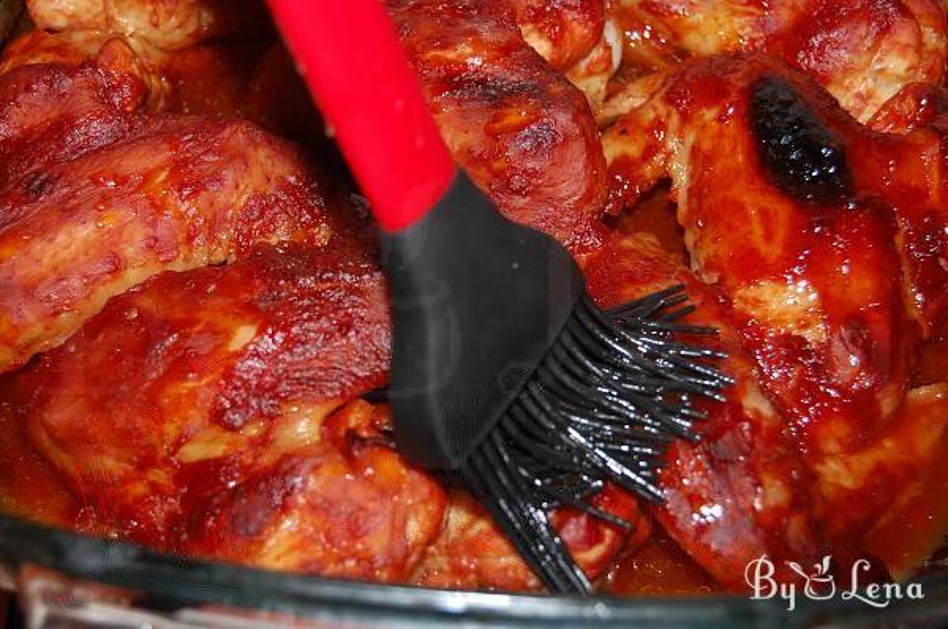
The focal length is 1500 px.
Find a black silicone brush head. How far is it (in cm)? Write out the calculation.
Pixel: (531, 373)
Endpoints: (411, 228), (651, 500)
Size in pixels = √((651 − 411)² + (500 − 228)²) = 363 px
Actual size ≈ 6.9 cm
Distance = focal length × actual size / size in pixels = 1500 × 6.9 / 363 = 28.5 cm
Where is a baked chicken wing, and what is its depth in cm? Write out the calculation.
Pixel: (809, 274)
Endpoints: (729, 56), (895, 568)
Size in pixels = √((895 − 729)² + (568 − 56)²) = 538 px
Actual size ≈ 11.8 cm
Distance = focal length × actual size / size in pixels = 1500 × 11.8 / 538 = 32.9 cm
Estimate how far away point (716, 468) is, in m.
0.301
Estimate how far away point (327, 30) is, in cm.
24.0
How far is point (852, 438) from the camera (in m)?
0.322
